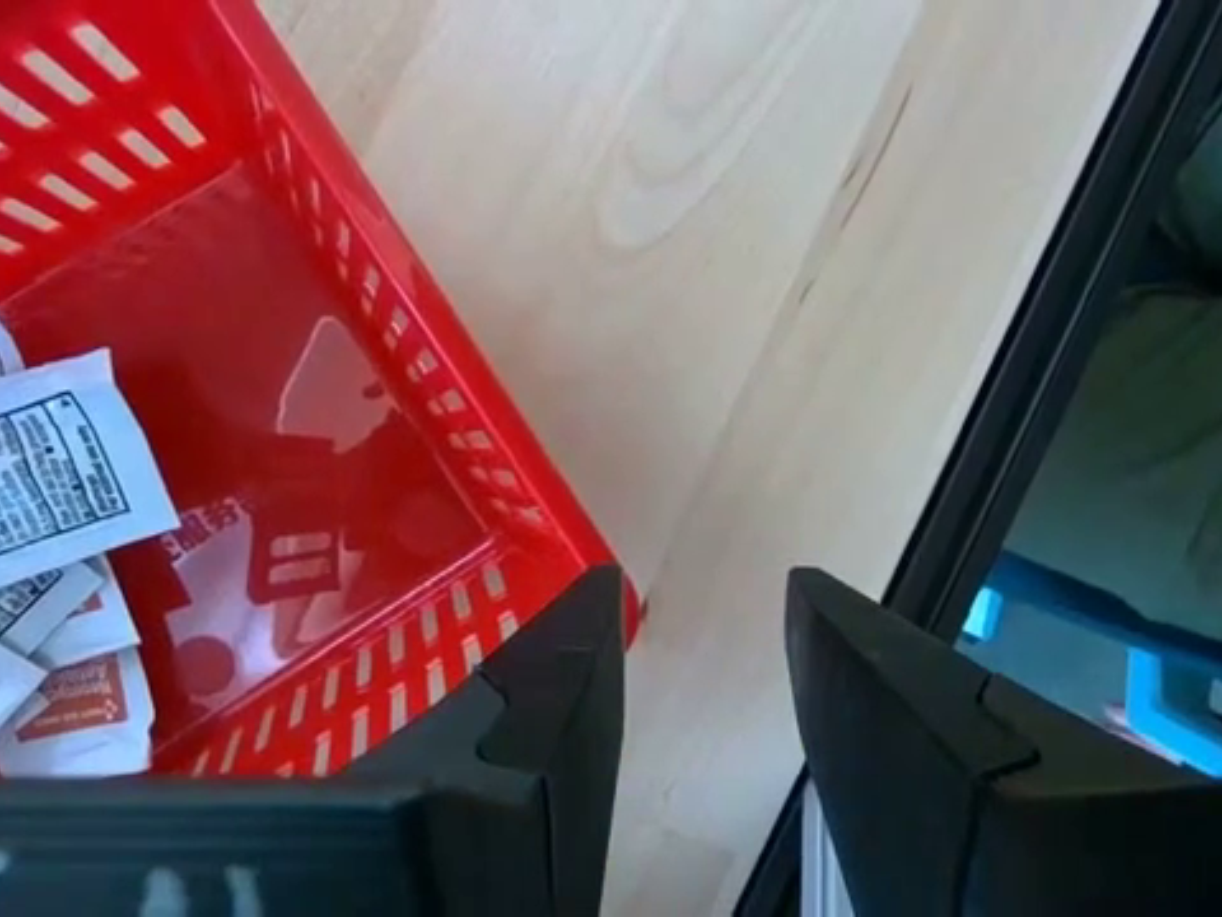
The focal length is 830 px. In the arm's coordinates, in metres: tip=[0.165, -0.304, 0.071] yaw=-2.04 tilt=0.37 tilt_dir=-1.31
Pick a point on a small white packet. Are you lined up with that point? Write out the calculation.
Small white packet: pixel (85, 739)
Spot straight below the gripper: (601, 525)
Error right in the picture ≈ -0.098 m
Error up in the picture ≈ -0.035 m
Picture right, in the arm's axes = (cos(yaw), sin(yaw)) = (cos(-2.04), sin(-2.04)) = (-0.452, -0.892)
Picture up, in the arm's axes = (-sin(yaw), cos(yaw)) = (0.892, -0.452)
Move = error right × picture right + error up × picture up = -0.098 × (-0.452, -0.892) + (-0.035) × (0.892, -0.452) = (0.013, 0.103) m
Goal = tip + move = (0.165, -0.304) + (0.013, 0.103) = (0.178, -0.201) m
Distance to move = √(0.013² + 0.103²) = 0.104 m
Lined up (within 0.02 m)? 0.104 ≥ 0.02, so no
